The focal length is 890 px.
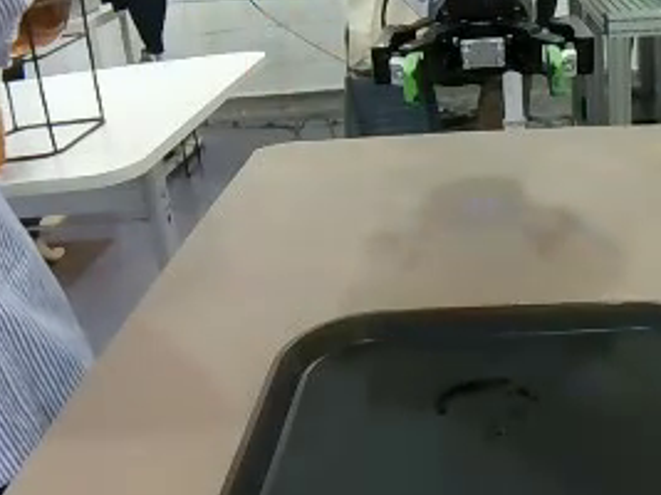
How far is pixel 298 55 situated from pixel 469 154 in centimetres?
335.1

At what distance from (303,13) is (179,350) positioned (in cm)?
358.6

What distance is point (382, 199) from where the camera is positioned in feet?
2.493

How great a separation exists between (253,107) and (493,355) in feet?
12.372

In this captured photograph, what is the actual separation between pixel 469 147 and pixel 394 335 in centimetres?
36.3

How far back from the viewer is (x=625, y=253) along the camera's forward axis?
0.606 metres

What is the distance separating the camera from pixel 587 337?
20.07 inches

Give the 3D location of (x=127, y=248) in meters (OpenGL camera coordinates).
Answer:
(-0.707, -0.003, -3.044)

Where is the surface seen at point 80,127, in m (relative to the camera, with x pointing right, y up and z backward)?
(-0.308, 0.145, -1.060)

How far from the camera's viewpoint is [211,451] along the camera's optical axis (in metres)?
0.462

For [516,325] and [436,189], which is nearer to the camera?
[516,325]

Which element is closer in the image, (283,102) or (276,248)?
(276,248)

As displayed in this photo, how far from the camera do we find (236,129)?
4.112 meters

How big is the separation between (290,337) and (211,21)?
3.704 meters

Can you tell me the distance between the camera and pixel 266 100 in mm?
4168

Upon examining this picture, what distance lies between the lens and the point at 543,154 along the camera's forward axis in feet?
2.659

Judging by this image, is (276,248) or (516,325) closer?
(516,325)

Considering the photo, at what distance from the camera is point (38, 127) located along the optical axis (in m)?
1.110

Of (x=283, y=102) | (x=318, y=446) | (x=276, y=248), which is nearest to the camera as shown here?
(x=318, y=446)

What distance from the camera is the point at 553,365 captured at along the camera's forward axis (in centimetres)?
49.2

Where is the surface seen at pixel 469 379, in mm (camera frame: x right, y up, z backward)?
(77, -74, -490)

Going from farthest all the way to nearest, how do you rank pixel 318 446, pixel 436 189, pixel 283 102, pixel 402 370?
pixel 283 102
pixel 436 189
pixel 402 370
pixel 318 446

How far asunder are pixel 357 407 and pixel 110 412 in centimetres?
14.7
